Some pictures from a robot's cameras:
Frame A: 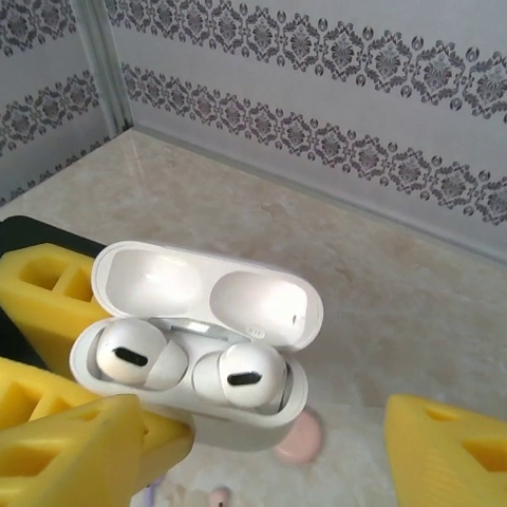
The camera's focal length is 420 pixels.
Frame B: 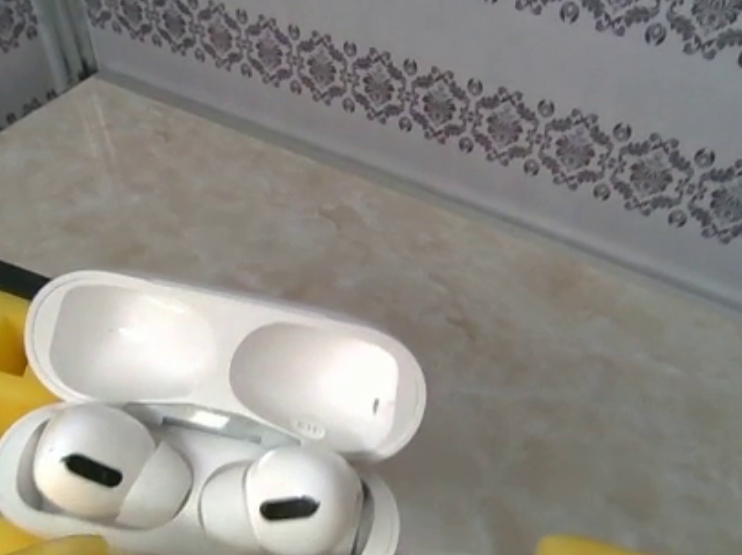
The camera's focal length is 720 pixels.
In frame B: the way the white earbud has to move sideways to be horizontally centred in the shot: right.
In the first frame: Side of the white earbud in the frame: left.
